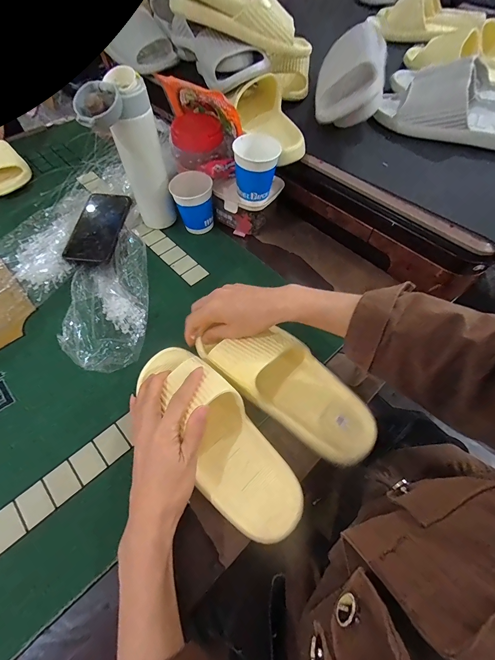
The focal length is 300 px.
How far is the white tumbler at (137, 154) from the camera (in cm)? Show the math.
Edges: (112, 68), (160, 229)
True size across the view: about 26.0 cm
Apparent size = sqrt((160 - 112)^2 + (229 - 68)^2) = 168 px
Depth = focal length * true size / apparent size = 300 * 26.0 / 168 = 46.4 cm
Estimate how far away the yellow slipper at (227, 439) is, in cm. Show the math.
Edges: (157, 352), (285, 537)
True size across the view: about 25.3 cm
Apparent size = sqrt((285 - 157)^2 + (537 - 352)^2) = 225 px
Depth = focal length * true size / apparent size = 300 * 25.3 / 225 = 33.7 cm
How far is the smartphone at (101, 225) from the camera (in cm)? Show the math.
Edges: (114, 194), (83, 264)
True size across the view: about 13.5 cm
Apparent size = sqrt((114 - 83)^2 + (264 - 194)^2) = 77 px
Depth = focal length * true size / apparent size = 300 * 13.5 / 77 = 52.6 cm
